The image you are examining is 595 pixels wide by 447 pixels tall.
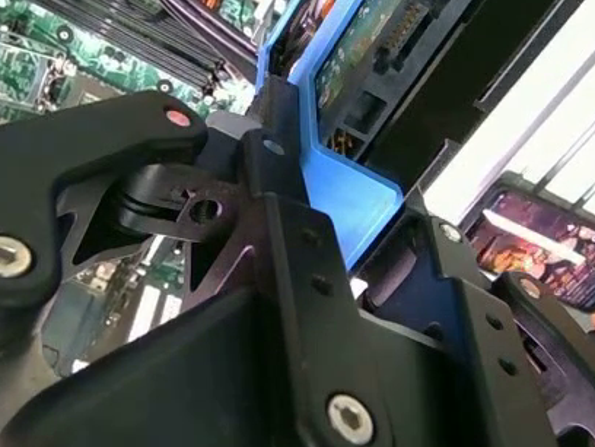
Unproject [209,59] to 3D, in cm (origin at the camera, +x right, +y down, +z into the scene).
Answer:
(-6.0, -11.1, 38.1)

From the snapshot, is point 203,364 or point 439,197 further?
point 439,197

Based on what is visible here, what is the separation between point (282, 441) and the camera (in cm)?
6.4

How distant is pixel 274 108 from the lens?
132mm

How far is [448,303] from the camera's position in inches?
4.01

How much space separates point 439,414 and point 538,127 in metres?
0.400

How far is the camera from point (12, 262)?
0.215 feet

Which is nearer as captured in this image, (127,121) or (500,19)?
(127,121)

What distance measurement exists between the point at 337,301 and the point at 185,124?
47 mm

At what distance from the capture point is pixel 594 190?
46.7 cm

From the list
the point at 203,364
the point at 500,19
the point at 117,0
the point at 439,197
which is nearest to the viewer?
the point at 203,364

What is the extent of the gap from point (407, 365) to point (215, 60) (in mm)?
329

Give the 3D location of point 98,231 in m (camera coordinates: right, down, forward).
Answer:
(-0.035, 0.001, 0.100)

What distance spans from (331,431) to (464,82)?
0.092 metres

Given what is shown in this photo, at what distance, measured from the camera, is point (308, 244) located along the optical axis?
0.291 ft

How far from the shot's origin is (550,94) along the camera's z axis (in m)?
0.418

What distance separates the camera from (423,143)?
0.136 metres

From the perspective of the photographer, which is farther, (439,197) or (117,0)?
(439,197)

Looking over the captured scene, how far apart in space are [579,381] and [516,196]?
37.6 centimetres

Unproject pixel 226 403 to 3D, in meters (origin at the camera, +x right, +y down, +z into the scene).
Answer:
(-0.008, 0.021, 0.068)

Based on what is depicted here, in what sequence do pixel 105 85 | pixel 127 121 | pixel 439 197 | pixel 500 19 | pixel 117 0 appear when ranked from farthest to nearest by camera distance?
pixel 439 197, pixel 105 85, pixel 117 0, pixel 500 19, pixel 127 121

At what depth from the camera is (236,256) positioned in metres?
0.096
